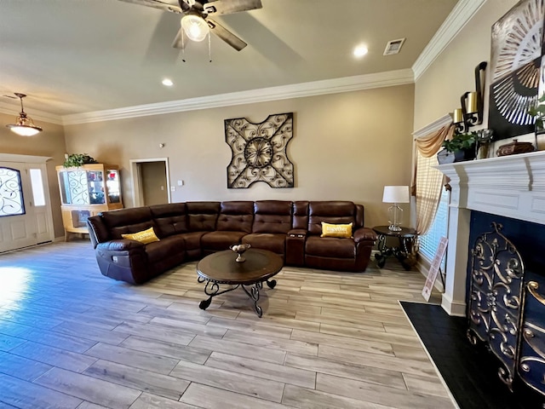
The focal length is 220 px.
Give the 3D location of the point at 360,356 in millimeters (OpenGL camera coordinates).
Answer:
(714, -1231, -1759)

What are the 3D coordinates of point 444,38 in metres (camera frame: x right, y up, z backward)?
(2.04, 1.97, -2.58)

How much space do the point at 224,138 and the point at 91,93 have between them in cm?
265

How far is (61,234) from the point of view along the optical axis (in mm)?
5711

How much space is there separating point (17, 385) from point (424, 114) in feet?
17.1

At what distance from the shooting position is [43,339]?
2041 mm

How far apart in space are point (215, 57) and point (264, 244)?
2898mm

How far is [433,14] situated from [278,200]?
328 centimetres

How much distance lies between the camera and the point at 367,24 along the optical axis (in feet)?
8.05

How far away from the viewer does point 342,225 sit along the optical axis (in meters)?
3.72

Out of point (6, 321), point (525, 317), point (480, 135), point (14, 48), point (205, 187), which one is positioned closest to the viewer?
point (525, 317)

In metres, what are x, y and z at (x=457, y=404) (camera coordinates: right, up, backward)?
(1.16, -1.25, -1.36)

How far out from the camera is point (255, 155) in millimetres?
4555

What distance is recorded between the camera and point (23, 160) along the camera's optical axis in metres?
4.93

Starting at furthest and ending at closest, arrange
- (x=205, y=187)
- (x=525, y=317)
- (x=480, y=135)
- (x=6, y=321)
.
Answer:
(x=205, y=187) > (x=6, y=321) > (x=480, y=135) > (x=525, y=317)

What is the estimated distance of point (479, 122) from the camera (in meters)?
2.03

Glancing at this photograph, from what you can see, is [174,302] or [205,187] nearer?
[174,302]

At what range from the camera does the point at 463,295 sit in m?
2.23

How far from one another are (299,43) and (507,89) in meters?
2.18

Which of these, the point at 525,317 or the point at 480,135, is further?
the point at 480,135

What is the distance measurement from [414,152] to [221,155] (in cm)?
370

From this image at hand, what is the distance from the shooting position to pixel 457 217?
220cm

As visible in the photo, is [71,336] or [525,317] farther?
[71,336]
